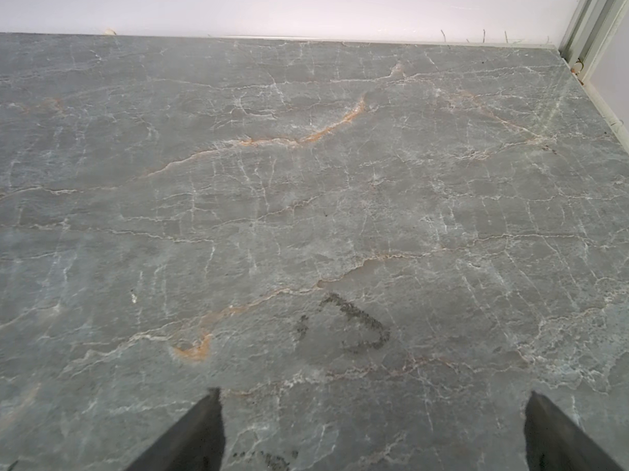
Distance, the spot at pixel [254, 437] to the spot at pixel [482, 320]? (Unit: inches)
5.0

Looking at this photo, what's the depth of the spot at pixel [254, 437]? (Unit: inches)
6.5

Say which is more distant from the camera: the spot at pixel [155, 234] or the spot at pixel [610, 304].
spot at pixel [155, 234]

What is the depth value of the spot at pixel [22, 285]? (Unit: inches)
8.8

How far off is the spot at pixel [456, 470] from whoever took this picture? (Unit: inches)
5.8

From this vantage point, how far off is the spot at pixel [303, 278]? (Unit: inches)
8.2

The spot at pixel [482, 320] — depth? (Unit: inches)
7.2

Tell me the distance between the spot at pixel [155, 234] and the spot at pixel [303, 278]. (Unit: inches)
3.9

